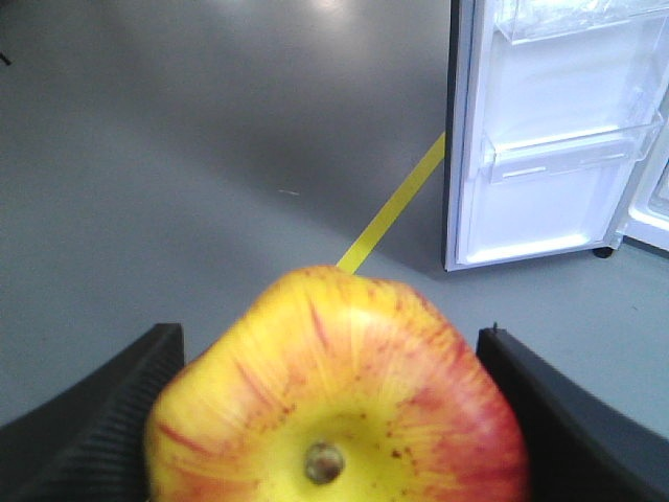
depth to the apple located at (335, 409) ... 9.0cm
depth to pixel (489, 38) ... 73.5cm
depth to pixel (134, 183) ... 167.0cm
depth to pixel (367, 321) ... 9.1cm
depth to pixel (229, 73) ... 201.5cm
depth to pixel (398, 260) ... 133.0cm
